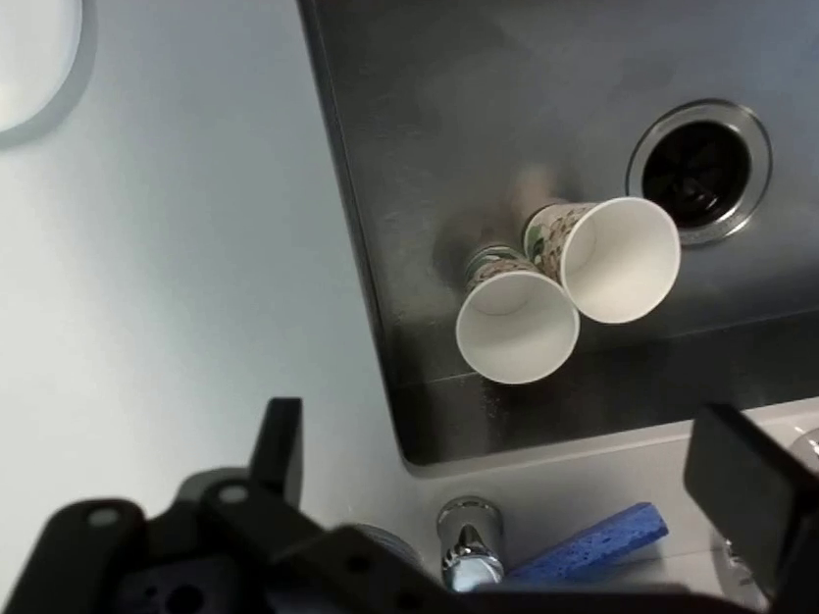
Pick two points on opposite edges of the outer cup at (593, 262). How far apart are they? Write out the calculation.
True size ≈ 9.6 cm
Edges: (540, 267), (679, 255)
Apparent size = √((679 - 540)² + (267 - 255)²) = 140 px
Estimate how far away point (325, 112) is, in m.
0.439
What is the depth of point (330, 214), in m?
0.440
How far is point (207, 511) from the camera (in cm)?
11.2
